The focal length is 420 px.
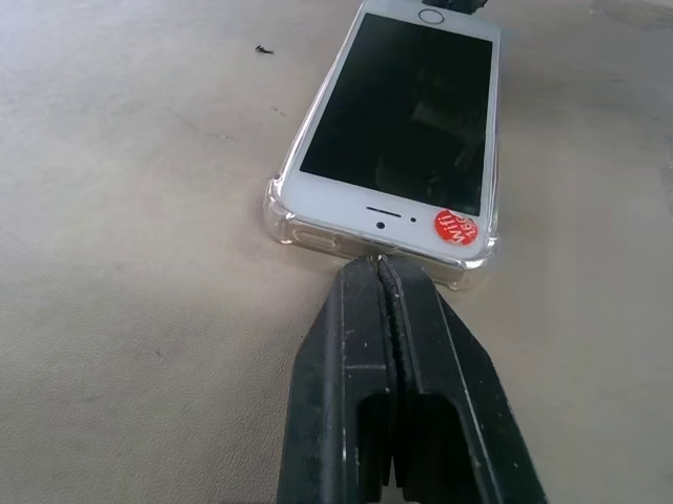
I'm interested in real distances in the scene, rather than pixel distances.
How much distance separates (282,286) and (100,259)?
0.045 meters

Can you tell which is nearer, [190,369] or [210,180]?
[190,369]

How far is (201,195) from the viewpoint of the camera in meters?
0.114

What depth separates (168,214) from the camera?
0.359ft

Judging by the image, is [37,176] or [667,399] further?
[37,176]

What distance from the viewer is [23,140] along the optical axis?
11.9cm

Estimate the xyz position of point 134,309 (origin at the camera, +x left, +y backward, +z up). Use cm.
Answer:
(4.7, -9.5, -1.3)

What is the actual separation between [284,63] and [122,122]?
63mm

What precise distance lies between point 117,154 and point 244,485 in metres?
0.096

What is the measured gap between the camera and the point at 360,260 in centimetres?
9.8

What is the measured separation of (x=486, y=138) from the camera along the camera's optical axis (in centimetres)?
12.8

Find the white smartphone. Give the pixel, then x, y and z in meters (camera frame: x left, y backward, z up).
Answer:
(398, 126), at (-0.019, -0.126, 0.039)

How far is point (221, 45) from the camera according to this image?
0.159 metres

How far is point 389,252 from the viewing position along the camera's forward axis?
10.7 centimetres

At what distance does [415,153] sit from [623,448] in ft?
0.284

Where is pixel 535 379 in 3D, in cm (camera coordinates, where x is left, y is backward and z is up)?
(-4.4, -9.1, -2.8)

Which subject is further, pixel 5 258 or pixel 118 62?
pixel 118 62

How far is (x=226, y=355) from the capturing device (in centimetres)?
9.1

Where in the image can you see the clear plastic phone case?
[285, 214]
